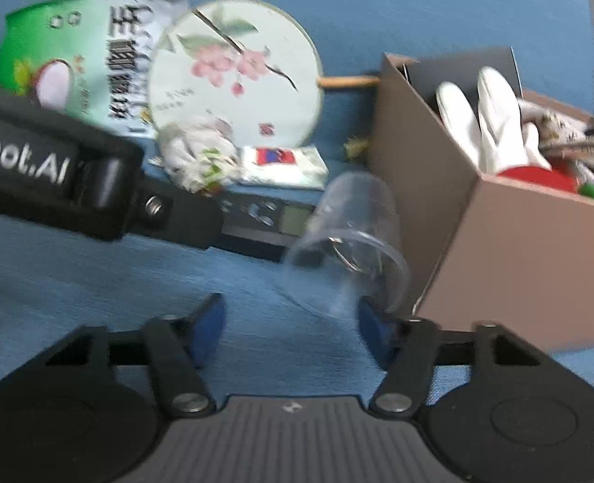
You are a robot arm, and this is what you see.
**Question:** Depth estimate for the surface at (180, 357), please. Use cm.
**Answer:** ~7.4 centimeters

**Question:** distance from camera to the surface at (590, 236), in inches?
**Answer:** ~4.6 inches

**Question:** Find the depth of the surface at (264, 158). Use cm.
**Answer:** ~29.5 centimeters

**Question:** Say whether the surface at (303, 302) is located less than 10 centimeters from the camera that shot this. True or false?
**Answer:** false

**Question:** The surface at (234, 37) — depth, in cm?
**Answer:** ~31.4 centimeters

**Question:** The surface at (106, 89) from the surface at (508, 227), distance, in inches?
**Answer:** ~16.6 inches

